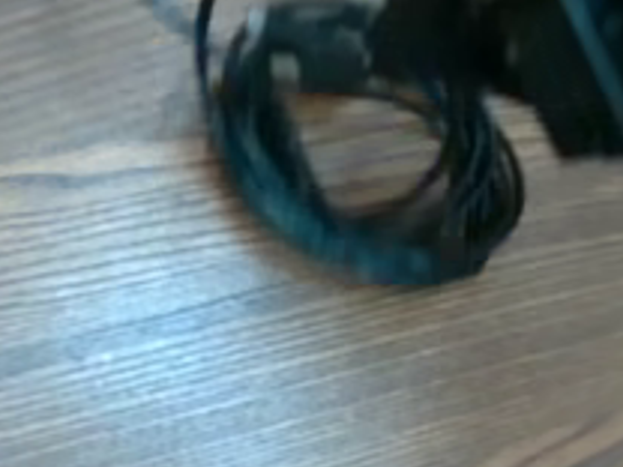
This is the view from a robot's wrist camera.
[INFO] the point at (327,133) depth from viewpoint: 0.42 m
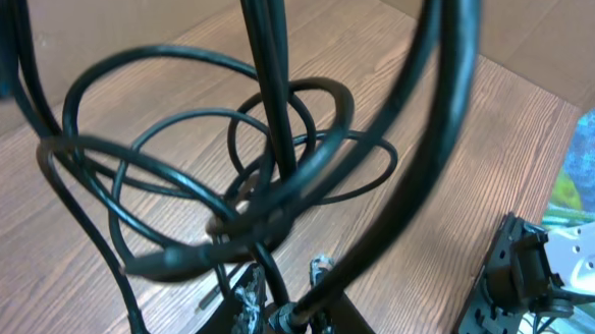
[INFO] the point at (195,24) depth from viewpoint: 0.75 m
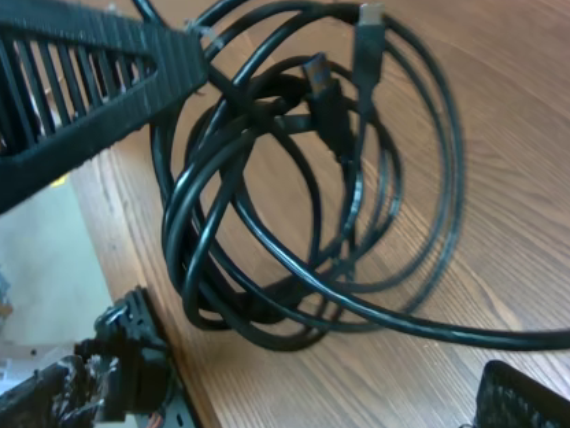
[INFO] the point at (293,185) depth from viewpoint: 0.64 m
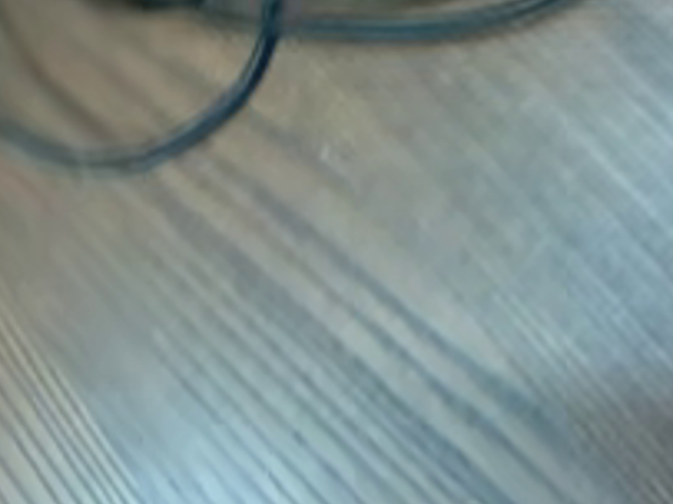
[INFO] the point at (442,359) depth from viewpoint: 0.32 m
